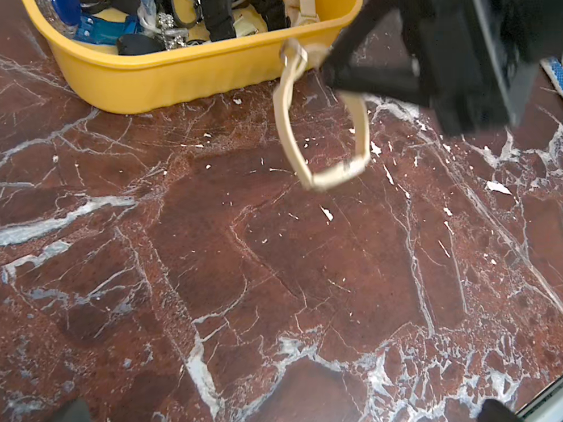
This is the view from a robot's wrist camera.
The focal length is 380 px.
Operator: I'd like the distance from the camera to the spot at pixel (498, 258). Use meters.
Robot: 0.332
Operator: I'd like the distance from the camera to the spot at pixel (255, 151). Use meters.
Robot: 0.300
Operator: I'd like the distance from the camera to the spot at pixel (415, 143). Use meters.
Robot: 0.357
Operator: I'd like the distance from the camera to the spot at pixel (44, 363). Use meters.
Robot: 0.207
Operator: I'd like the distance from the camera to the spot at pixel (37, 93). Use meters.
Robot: 0.263
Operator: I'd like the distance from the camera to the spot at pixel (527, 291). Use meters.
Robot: 0.329
